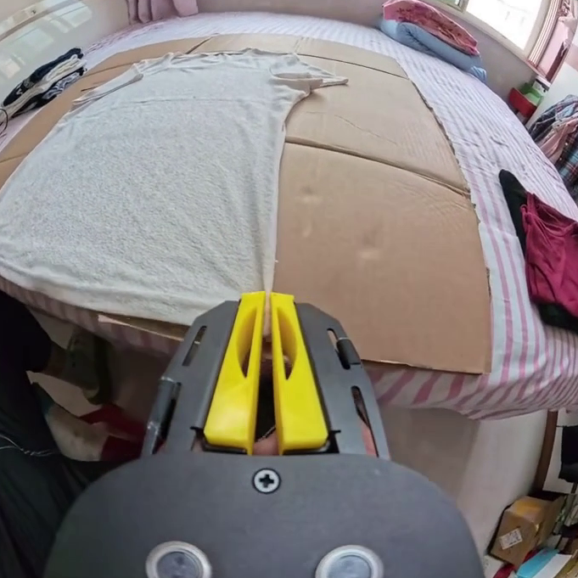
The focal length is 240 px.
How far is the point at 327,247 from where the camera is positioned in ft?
1.034

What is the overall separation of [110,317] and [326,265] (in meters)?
0.283

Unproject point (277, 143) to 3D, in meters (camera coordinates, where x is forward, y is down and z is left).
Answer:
(0.385, -0.258, 0.015)

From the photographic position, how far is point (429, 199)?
37.7 centimetres

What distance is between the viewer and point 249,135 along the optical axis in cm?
38.8

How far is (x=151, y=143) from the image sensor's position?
0.359m

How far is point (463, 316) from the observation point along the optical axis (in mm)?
305

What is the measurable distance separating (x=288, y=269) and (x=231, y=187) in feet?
0.503

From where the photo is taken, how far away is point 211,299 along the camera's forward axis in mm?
258

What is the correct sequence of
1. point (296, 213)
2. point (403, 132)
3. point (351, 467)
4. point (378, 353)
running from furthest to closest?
point (403, 132) > point (296, 213) > point (378, 353) > point (351, 467)

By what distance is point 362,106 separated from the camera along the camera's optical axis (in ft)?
1.580

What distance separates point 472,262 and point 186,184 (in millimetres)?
474

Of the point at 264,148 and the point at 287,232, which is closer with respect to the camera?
the point at 287,232

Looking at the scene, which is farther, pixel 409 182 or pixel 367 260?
pixel 409 182

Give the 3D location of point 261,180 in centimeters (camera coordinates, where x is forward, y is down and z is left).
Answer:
(34.5, -16.6, 3.8)

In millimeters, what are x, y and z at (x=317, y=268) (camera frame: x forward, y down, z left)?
(302, -26, -37)

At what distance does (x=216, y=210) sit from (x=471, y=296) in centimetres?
40.2

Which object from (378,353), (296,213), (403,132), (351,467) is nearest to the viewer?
(351,467)

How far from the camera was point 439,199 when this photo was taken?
382mm

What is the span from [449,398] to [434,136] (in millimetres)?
583

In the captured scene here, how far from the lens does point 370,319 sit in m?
0.286

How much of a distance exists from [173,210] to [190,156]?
124 millimetres

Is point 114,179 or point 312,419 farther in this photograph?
point 114,179
